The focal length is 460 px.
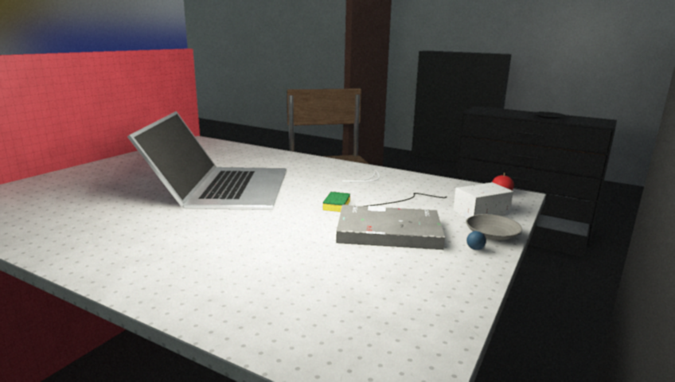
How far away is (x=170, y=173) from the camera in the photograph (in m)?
1.243

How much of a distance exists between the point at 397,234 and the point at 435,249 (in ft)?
0.294

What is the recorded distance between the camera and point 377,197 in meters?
1.334

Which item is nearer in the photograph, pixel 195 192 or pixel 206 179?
pixel 195 192

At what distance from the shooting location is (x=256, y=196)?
1.292m

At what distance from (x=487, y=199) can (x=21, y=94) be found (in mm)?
1378

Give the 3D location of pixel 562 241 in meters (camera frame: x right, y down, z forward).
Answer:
(1.247, 0.280, 2.570)

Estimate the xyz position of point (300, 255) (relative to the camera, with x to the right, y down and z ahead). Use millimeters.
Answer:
(-79, 137, 988)

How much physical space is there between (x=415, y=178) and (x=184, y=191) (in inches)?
28.24

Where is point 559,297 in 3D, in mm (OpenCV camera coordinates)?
(1044, 499, 2174)

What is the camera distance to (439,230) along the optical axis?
1.048 m

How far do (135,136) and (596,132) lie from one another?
2.335 m

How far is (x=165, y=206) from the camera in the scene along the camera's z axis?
123.8cm

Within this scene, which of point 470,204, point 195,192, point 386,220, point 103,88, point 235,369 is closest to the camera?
point 235,369

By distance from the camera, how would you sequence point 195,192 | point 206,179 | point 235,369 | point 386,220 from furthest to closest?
point 206,179 > point 195,192 > point 386,220 > point 235,369

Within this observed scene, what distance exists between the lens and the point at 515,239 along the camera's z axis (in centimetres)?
108.1

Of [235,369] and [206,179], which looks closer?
[235,369]

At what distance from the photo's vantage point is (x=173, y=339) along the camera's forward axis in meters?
0.722

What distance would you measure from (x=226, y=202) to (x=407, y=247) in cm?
51.0

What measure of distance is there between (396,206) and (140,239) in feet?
2.129

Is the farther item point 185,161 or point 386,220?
point 185,161

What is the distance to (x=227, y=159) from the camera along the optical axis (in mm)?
1686

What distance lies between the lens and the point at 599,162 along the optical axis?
2537mm
